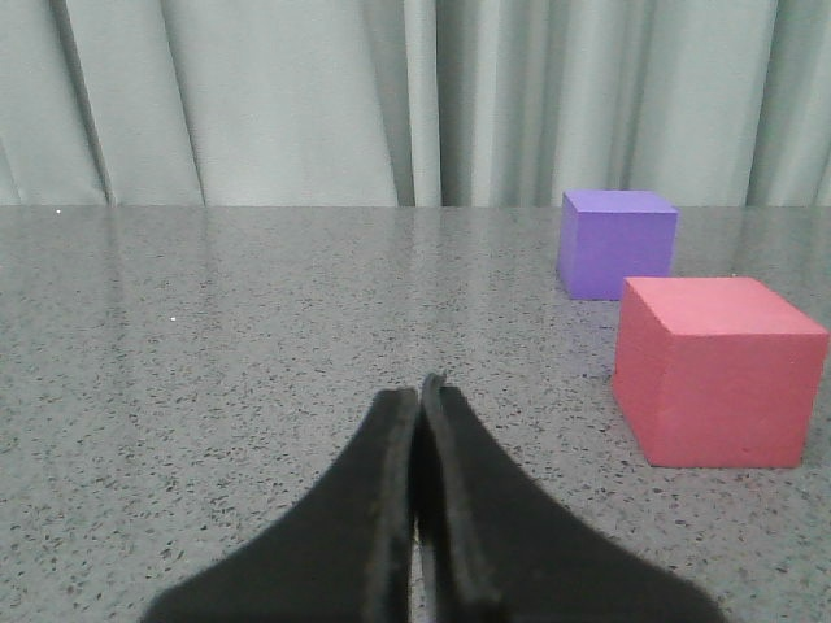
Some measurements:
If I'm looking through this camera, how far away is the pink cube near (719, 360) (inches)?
About 9.3 inches.
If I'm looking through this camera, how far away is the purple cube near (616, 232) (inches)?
About 15.7 inches.
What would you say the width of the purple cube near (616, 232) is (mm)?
About 72 millimetres across.
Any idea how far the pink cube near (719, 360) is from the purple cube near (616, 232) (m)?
Straight line: 0.173 metres.
